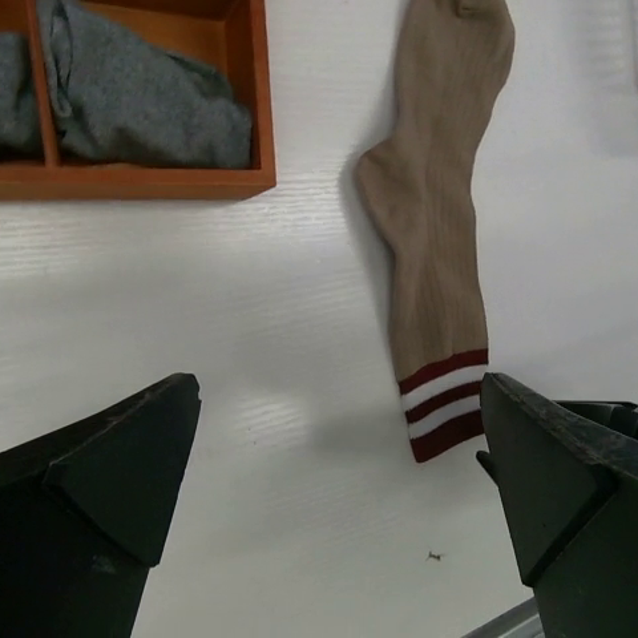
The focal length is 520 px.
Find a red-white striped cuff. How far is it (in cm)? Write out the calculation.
Location: (441, 406)
Opposite edges: (441, 361), (459, 443)
Size in the image = √((459 - 441)² + (443 - 361)²) = 84 px
Physical size ≈ 5.9 cm
Distance = focal length × physical size / size in the image = 520 × 5.9 / 84 = 36.5 cm
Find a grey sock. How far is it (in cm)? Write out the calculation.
Location: (134, 103)
Opposite edges: (49, 79), (232, 90)
Size in the image = √((232 - 49)² + (90 - 79)²) = 183 px
Physical size ≈ 8.2 cm
Distance = focal length × physical size / size in the image = 520 × 8.2 / 183 = 23.3 cm
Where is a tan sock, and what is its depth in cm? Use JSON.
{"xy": [456, 43], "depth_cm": 32.0}
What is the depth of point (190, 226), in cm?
26.3
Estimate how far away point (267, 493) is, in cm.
29.5
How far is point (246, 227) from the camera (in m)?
0.28
